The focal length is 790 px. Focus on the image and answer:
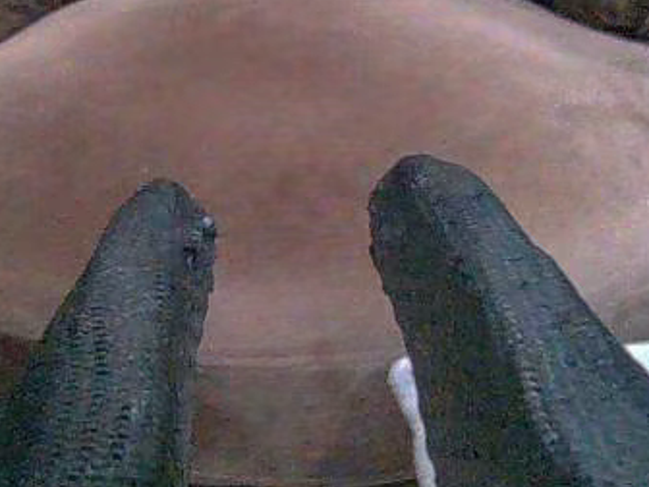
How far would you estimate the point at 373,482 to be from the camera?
0.57 meters

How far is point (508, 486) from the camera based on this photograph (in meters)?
0.07

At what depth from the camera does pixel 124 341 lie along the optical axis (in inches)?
2.62

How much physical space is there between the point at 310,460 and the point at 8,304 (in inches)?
8.76

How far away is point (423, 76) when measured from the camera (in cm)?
60.1

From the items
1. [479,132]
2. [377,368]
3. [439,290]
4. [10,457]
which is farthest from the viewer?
[479,132]

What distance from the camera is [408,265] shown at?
9.5cm

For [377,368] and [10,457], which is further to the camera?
[377,368]

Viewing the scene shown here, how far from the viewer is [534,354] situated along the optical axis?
0.07 m

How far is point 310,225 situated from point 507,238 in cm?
41.5

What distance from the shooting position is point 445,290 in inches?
3.20

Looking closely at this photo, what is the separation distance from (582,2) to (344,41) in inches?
8.97

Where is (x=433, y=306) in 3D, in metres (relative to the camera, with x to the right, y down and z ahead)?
(0.011, 0.006, 0.085)

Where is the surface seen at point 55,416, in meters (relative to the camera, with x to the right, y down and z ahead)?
(-0.021, 0.013, 0.061)

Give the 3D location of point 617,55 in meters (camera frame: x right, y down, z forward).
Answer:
(0.237, -0.154, 0.659)

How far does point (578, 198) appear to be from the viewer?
0.53m

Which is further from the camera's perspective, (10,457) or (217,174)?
(217,174)

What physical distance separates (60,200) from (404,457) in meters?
0.28

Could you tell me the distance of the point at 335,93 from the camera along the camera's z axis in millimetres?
579

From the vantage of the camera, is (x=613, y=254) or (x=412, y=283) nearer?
(x=412, y=283)

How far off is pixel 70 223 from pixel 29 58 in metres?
0.23

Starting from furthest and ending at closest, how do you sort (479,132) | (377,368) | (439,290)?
(479,132)
(377,368)
(439,290)
